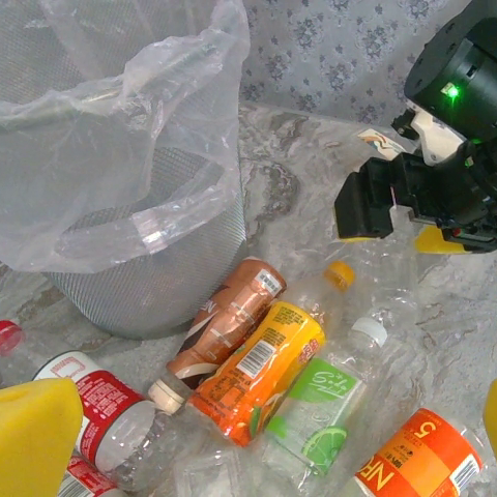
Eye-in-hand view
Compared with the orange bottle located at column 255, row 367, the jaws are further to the right in the image.
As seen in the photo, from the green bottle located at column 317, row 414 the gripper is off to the left.
